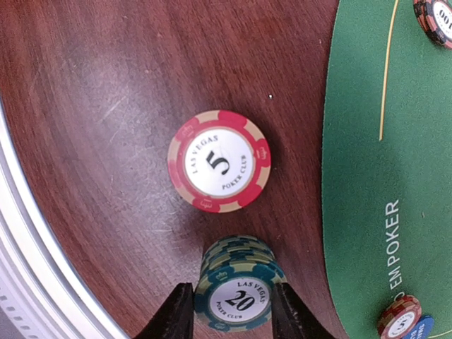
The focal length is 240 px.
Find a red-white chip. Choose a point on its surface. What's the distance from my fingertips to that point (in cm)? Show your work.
Where the fingertips would meet: pixel (233, 296), depth ≈ 9.2 cm
Red-white chip: pixel (219, 153), depth ≈ 8.9 cm
Ahead = object depth - fingertip depth = 8.9 - 9.2 = -0.3 cm
Right of the fingertips ≈ -0.5 cm
Down from the fingertips ≈ -6.0 cm
Total distance = √(ahead² + right² + down²) = √((-0.3)² + (-0.5)² + (-6.0)²) = 6.0 cm
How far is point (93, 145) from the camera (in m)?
0.110
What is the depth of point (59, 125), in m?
0.107
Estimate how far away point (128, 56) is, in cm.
10.4
